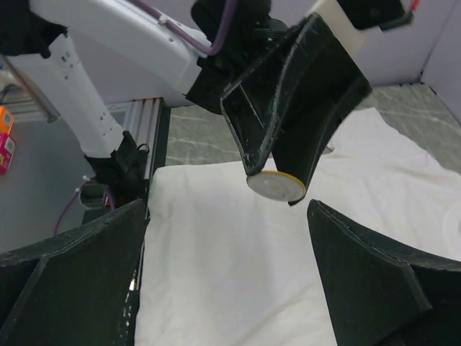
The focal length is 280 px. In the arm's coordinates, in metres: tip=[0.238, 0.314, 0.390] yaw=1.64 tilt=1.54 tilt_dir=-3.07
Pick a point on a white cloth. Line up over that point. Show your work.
White cloth: at (231, 277)
Going straight down, the gripper lands at: (246, 327)
Error right in the picture ≈ -0.024 m
Error up in the picture ≈ 0.078 m
Picture right, in the arm's axes = (cos(yaw), sin(yaw)) = (cos(1.64), sin(1.64)) = (-0.069, 0.998)
Picture up, in the arm's axes = (-sin(yaw), cos(yaw)) = (-0.998, -0.069)
Move = error right × picture right + error up × picture up = -0.024 × (-0.069, 0.998) + 0.078 × (-0.998, -0.069) = (-0.076, -0.029) m
New position = tip + move = (0.238, 0.314) + (-0.076, -0.029) = (0.162, 0.285) m
Length of the move = √((-0.076)² + (-0.029)²) = 0.081 m
Lined up already (within 0.02 m)? 0.081 ≥ 0.02, so no
